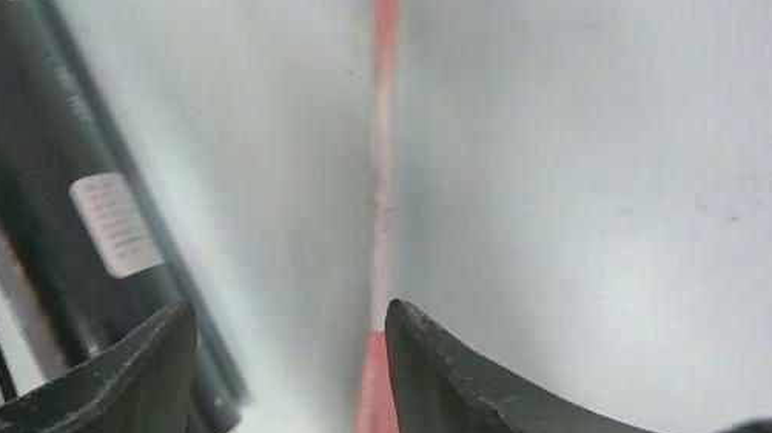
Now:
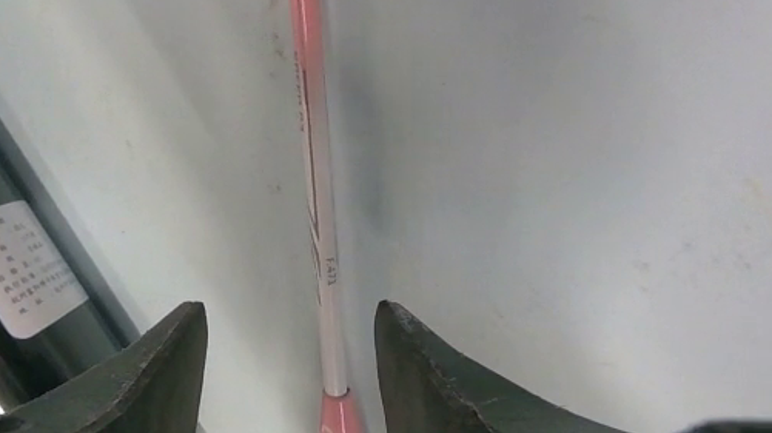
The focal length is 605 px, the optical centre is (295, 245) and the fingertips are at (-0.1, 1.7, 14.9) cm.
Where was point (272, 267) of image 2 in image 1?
[332, 228]
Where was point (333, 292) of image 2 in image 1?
[386, 238]
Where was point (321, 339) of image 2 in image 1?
[373, 278]
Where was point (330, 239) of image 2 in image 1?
[388, 194]
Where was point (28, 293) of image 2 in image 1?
[126, 243]
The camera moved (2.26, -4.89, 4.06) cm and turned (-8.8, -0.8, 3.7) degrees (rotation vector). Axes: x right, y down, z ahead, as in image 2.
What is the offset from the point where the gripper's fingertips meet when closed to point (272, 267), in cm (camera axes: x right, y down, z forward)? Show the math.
Same point in image 1: (332, 228)
Lens distortion: small
Corrected for the turn = (332, 228) rotated by (8.8, 0.8, -3.7) degrees = (337, 131)
Parallax in y = 131 - 267 = -136 px
Pixels from centre = 131 - 245 = -114 px
Depth = (focal length · move down - pixels from centre · move ahead) / parallax = (605 · (-4.89) - (-114) · 4.06) / (-136) = (-2958.45 - (-462.84)) / (-136) = -2495.61 / (-136) = 18.4 cm
Right of the camera = (x - centre x) · depth / focal length = (272 - 295) · 18.4 / 605 = -0.7 cm
Down from the camera = (y - centre y) · depth / focal length = (267 - 245) · 18.4 / 605 = 0.7 cm
From the fingertips = (right, down, depth) - fingertips = (-0.7, 0.7, 18.4) - (-0.1, 1.7, 14.9) = (-0.6, -1.0, 3.5) cm
Between the fingers? no
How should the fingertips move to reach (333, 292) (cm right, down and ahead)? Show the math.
Same point in image 1: (386, 238)
Lens distortion: small
Corrected for the turn = (386, 238) rotated by (8.8, 0.8, -3.7) degrees = (392, 138)
Parallax in y = 138 - 292 = -154 px
Pixels from centre = 138 - 245 = -107 px
Depth = (focal length · move down - pixels from centre · move ahead) / parallax = (605 · (-4.89) - (-107) · 4.06) / (-154) = (-2958.45 - (-434.42)) / (-154) = -2524.03 / (-154) = 16.4 cm
Right of the camera = (x - centre x) · depth / focal length = (333 - 295) · 16.4 / 605 = 1.0 cm
Down from the camera = (y - centre y) · depth / focal length = (292 - 245) · 16.4 / 605 = 1.3 cm
From the fingertips = (right, down, depth) - fingertips = (1.0, 1.3, 16.4) - (-0.1, 1.7, 14.9) = (1.1, -0.4, 1.5) cm
Between the fingers? maybe
